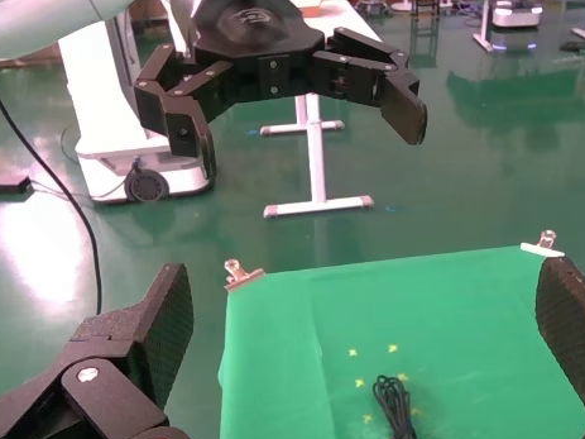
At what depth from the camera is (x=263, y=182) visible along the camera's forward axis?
5.145ft

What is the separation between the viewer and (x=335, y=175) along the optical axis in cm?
158.8

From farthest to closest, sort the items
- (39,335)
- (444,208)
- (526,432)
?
(444,208) → (39,335) → (526,432)

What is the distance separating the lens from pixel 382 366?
773mm

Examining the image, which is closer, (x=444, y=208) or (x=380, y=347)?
(x=380, y=347)

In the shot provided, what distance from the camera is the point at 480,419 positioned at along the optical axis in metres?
0.679

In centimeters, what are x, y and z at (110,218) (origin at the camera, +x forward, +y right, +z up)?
(142.5, -45.7, 0.1)

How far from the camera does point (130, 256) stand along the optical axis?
49.45 inches

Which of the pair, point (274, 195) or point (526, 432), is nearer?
point (526, 432)

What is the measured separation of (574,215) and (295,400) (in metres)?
0.905

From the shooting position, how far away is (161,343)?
0.123m

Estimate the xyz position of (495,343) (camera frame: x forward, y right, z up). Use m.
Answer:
(0.793, 0.303, -0.184)

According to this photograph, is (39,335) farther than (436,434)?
Yes

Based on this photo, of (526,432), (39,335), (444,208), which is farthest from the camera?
(444,208)

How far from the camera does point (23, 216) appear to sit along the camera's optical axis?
1.439 meters

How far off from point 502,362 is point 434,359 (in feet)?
0.317

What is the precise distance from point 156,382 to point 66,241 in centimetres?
130.0

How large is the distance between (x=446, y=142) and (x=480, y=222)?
497 millimetres

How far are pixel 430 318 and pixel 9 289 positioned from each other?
848 millimetres

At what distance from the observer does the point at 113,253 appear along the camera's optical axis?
126.7cm

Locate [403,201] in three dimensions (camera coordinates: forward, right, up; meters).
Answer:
(1.421, 0.290, 0.045)

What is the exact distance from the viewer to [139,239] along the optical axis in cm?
132.5

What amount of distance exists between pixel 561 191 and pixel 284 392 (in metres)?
1.007
